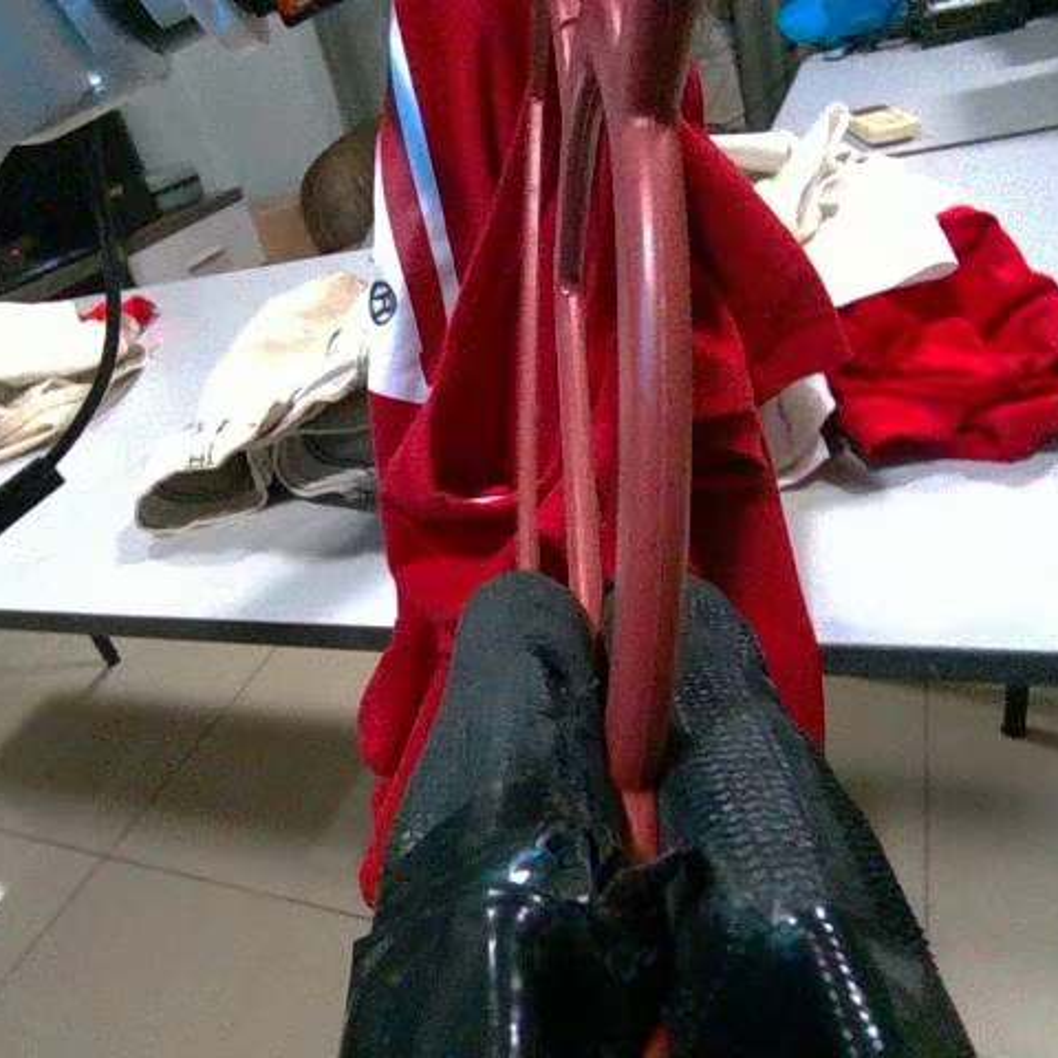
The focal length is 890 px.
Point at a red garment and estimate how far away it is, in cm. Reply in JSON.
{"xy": [964, 373], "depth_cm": 39.7}
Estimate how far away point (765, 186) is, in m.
0.476
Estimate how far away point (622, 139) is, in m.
0.063
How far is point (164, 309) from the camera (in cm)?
104.3
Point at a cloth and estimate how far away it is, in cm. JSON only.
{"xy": [283, 391], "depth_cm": 48.6}
